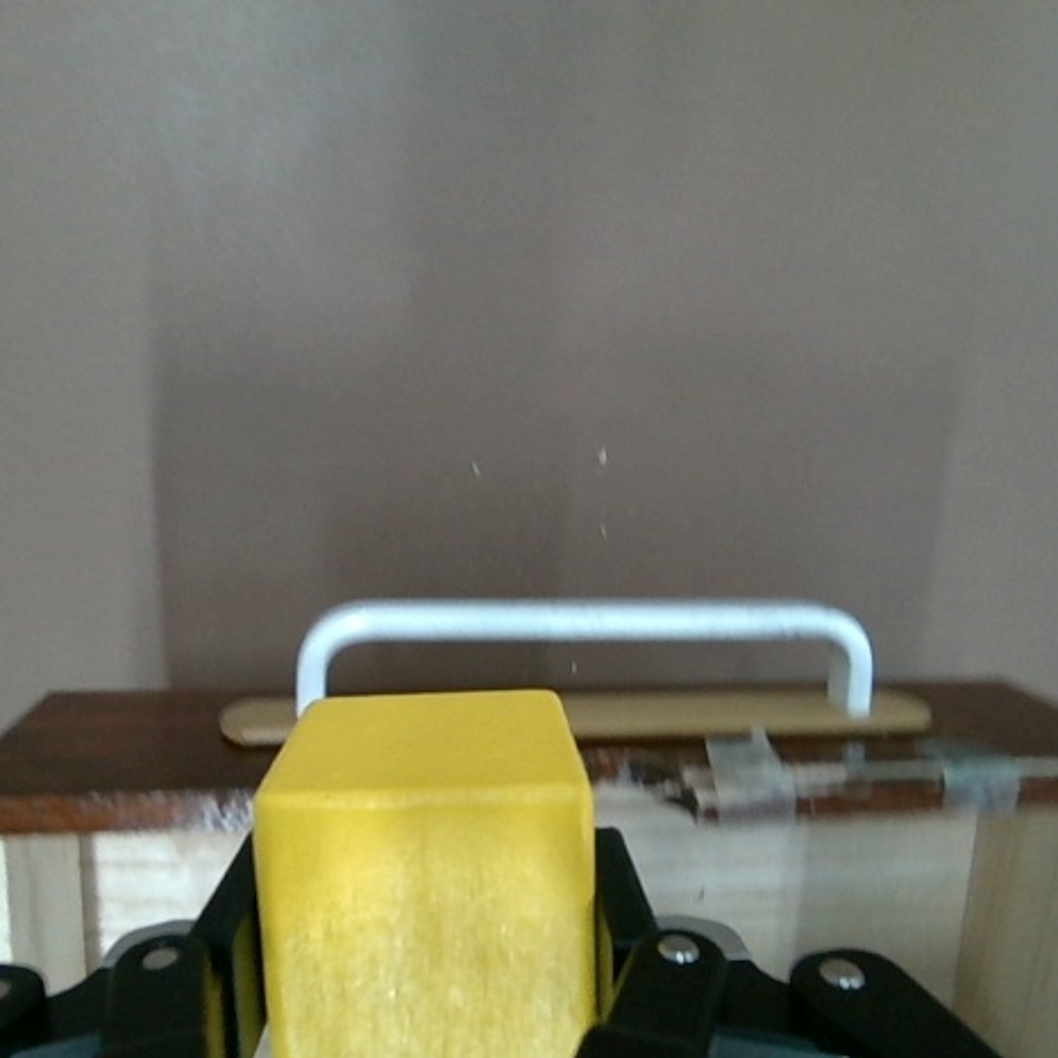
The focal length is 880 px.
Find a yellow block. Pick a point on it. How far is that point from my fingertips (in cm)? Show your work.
Where the fingertips would meet: pixel (435, 868), depth ~ 16.4 cm
Yellow block: pixel (423, 897), depth ~ 12.6 cm
Ahead = object depth - fingertip depth = 12.6 - 16.4 = -3.8 cm
Right of the fingertips ~ 0.1 cm
Down from the fingertips ~ -1.0 cm
Distance = sqrt(ahead**2 + right**2 + down**2) = sqrt((-3.8)**2 + 0.1**2 + (-1.0)**2) = 3.9 cm
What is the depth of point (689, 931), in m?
0.118
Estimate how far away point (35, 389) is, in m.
0.343
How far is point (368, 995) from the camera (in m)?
0.127
